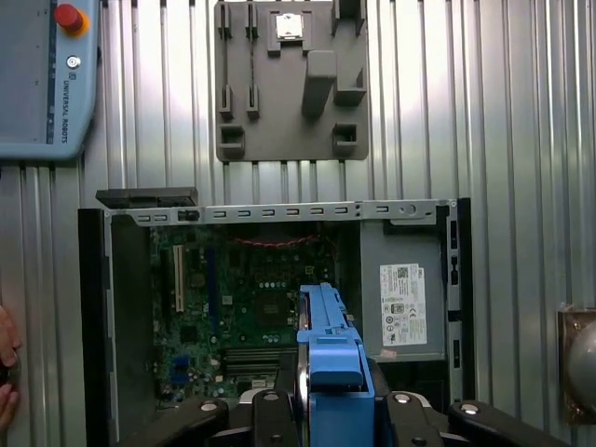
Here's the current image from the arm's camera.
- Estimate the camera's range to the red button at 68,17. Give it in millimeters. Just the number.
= 448
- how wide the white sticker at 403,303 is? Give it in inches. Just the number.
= 1.7
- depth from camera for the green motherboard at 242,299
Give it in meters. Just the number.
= 0.490
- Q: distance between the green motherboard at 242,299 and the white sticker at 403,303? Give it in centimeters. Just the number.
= 22.4
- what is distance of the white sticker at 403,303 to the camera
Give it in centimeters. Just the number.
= 35.2
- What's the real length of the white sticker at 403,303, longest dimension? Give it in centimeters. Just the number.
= 7.7
